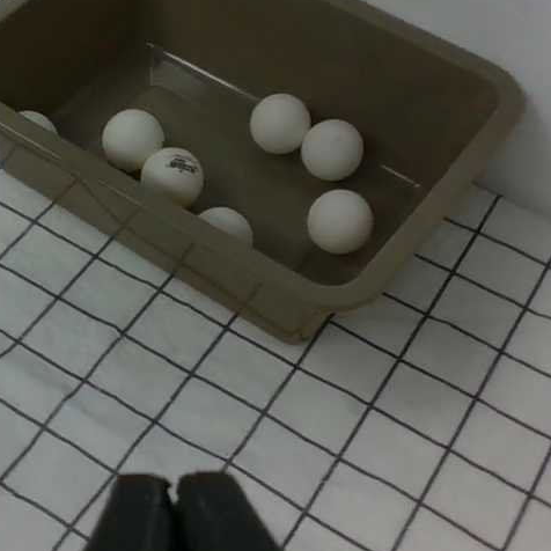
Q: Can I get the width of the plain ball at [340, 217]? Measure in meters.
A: 0.040 m
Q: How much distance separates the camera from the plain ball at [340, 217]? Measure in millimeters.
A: 646 mm
